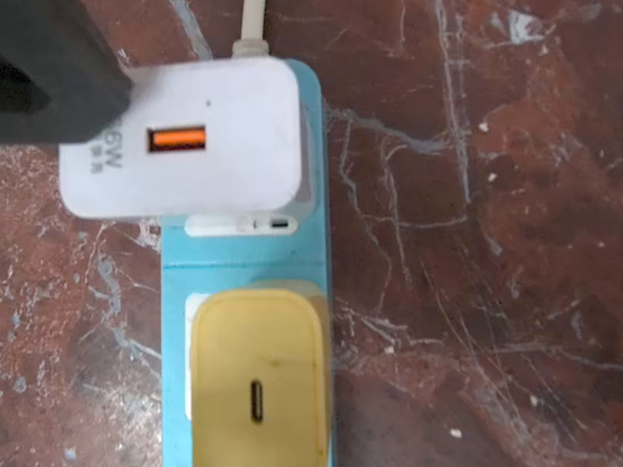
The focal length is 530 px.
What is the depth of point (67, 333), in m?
0.192
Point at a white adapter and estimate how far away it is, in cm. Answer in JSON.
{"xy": [203, 145], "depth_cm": 10.4}
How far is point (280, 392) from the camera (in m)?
0.106
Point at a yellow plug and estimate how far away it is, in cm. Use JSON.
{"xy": [260, 332], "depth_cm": 10.8}
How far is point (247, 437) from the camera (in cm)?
10.7
